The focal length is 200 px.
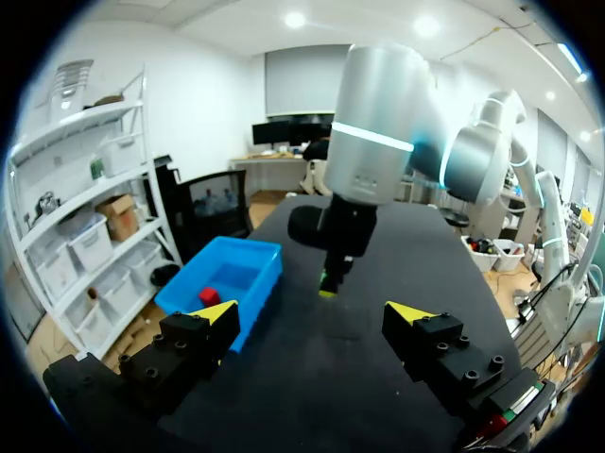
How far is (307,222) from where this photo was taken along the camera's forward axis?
27.2cm

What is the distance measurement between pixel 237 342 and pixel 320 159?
6.449 feet

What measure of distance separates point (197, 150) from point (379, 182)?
7.804ft

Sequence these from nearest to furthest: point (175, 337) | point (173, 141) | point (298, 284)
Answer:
point (175, 337)
point (298, 284)
point (173, 141)

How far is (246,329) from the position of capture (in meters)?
0.28

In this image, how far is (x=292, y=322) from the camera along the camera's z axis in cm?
32.0

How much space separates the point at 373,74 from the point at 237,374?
0.40 meters

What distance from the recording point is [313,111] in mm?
2917

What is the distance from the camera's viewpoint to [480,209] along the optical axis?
145.9cm

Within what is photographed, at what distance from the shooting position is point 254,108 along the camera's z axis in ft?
9.20

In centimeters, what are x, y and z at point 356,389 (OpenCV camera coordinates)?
(6.3, 21.7, 20.5)

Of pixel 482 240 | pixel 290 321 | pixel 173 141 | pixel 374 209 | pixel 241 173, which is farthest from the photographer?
pixel 173 141

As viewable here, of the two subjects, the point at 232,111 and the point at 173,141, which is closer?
the point at 173,141

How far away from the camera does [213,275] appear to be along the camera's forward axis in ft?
1.37

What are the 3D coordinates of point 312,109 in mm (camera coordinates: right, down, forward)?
(21, -2043, 2894)

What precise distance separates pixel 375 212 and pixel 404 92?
147 millimetres

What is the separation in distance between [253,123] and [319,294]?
3336 millimetres

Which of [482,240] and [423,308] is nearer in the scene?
[423,308]

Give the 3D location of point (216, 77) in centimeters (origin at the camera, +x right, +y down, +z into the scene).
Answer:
(-122.6, -197.7, 178.4)

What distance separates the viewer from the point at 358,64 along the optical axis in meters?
0.14

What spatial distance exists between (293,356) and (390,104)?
1.126ft

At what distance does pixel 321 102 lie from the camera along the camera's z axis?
9.214ft

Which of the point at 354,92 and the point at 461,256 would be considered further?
the point at 461,256
